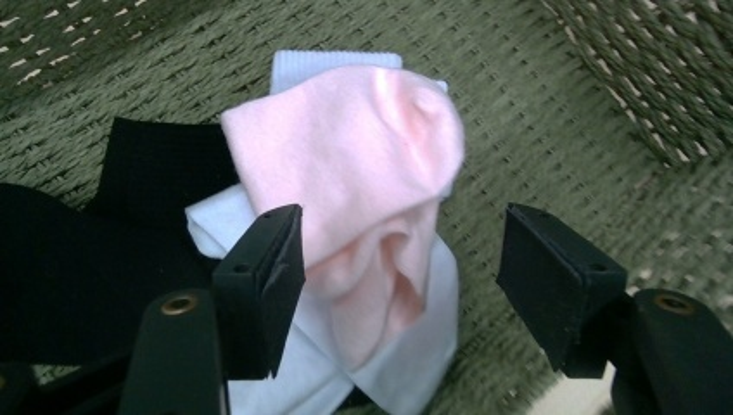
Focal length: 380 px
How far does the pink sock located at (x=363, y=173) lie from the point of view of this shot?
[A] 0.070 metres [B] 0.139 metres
[B]
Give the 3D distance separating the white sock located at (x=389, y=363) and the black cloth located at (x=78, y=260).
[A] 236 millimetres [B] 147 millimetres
[B]
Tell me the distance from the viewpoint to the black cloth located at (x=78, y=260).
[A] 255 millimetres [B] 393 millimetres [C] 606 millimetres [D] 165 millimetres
[D]
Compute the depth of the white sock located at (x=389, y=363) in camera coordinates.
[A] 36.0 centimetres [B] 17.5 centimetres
[B]
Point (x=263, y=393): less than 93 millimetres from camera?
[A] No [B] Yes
[A]
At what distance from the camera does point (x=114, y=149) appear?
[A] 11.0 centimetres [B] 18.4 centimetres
[B]
